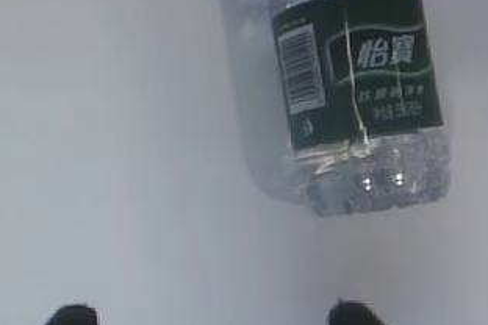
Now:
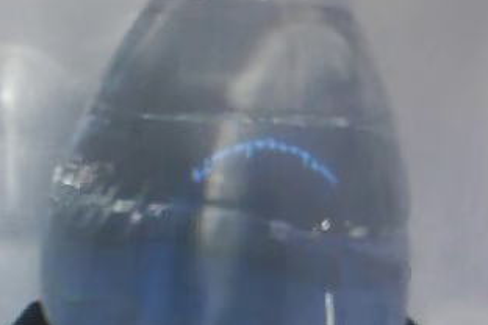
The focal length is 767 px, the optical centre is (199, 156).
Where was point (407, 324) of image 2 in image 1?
on the gripper
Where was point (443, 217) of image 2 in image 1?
out of view
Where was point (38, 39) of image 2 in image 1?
out of view
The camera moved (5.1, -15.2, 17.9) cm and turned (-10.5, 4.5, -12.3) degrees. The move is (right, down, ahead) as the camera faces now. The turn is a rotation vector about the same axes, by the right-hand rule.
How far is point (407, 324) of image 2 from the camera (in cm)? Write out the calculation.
Match in image 1: it moves with the camera, so can't triangulate
Estimated depth ~ 11.1 cm
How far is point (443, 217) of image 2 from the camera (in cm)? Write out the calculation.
Match in image 1: out of view, so can't triangulate
Estimated depth ~ 15.0 cm
